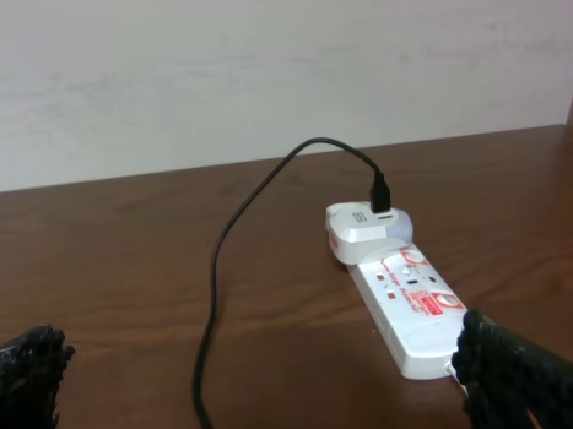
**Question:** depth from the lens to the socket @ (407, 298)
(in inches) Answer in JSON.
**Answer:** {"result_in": 12.2}

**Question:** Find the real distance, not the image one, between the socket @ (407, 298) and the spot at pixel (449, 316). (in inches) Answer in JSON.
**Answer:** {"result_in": 1.2}

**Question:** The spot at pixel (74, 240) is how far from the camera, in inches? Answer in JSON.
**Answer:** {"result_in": 17.4}

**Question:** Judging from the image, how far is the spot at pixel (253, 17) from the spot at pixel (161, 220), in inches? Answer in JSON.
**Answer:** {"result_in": 11.4}

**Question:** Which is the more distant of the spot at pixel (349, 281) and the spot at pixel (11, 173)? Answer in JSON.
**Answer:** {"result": "spot at pixel (11, 173)"}

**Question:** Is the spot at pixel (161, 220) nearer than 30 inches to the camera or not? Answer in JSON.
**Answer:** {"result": true}

